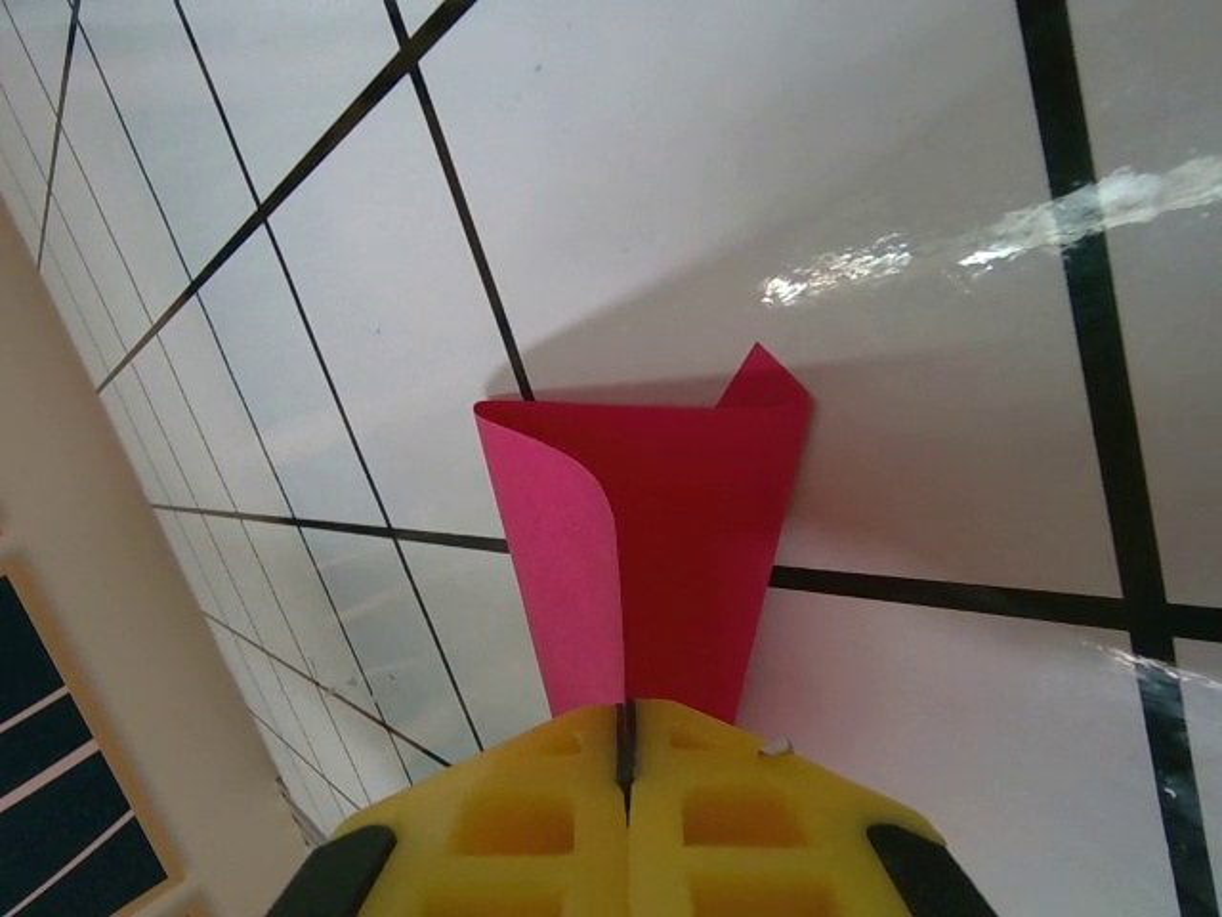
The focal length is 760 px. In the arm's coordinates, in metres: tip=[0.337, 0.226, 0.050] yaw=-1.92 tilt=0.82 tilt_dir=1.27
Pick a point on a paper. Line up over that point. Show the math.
Paper: pixel (642, 514)
Spot straight below the gripper: (807, 605)
Offset right in the picture ≈ -0.017 m
Offset up in the picture ≈ 0.017 m
Picture right, in the arm's axes = (cos(yaw), sin(yaw)) = (cos(-1.92), sin(-1.92)) = (-0.342, -0.940)
Picture up, in the arm's axes = (-sin(yaw), cos(yaw)) = (0.940, -0.342)
Move = offset right × picture right + offset up × picture up = -0.017 × (-0.342, -0.940) + 0.017 × (0.940, -0.342) = (0.022, 0.010) m
Goal = tip + move = (0.337, 0.226) + (0.022, 0.010) = (0.359, 0.236) m
Length of the move = √(0.022² + 0.010²) = 0.024 m
Already lined up (within 0.02 m)? 0.024 ≥ 0.02, so no
